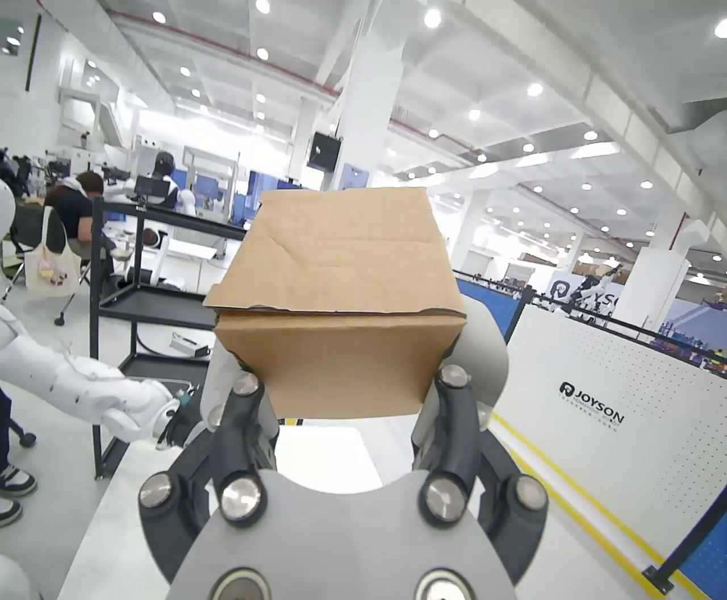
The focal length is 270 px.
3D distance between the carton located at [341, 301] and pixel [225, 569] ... 0.07 m
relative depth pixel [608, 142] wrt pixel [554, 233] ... -2.23 m
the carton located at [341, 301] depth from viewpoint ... 0.09 m
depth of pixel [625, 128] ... 3.40 m
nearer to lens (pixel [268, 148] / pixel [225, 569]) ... Pixel [225, 569]
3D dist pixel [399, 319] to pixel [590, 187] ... 7.06 m
